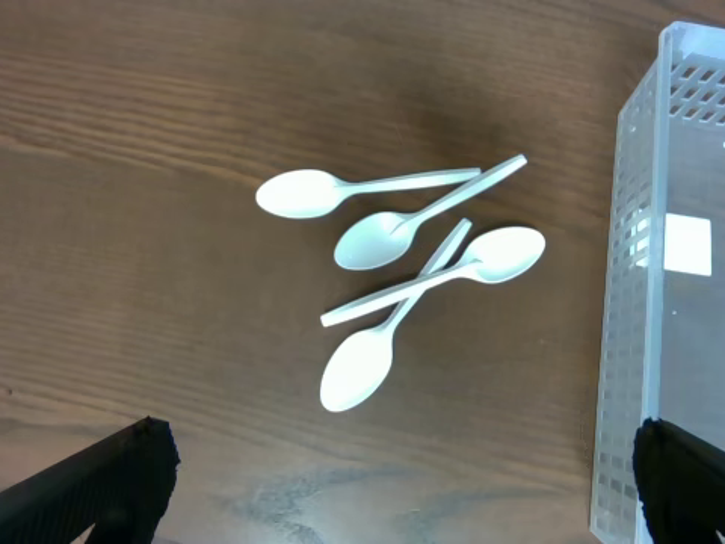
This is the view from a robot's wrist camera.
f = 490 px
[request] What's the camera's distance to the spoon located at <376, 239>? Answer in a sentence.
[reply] That's 353 millimetres.
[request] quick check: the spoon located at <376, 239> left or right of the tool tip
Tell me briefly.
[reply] Left for the spoon located at <376, 239>.
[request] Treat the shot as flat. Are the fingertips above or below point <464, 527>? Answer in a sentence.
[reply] In the shot, the fingertips are above point <464, 527>.
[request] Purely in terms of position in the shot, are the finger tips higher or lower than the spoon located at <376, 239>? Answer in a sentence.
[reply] The finger tips are lower in the shot.
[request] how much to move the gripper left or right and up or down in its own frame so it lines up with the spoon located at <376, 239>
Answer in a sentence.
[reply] You'd move 15 millimetres to the left and 62 millimetres down.
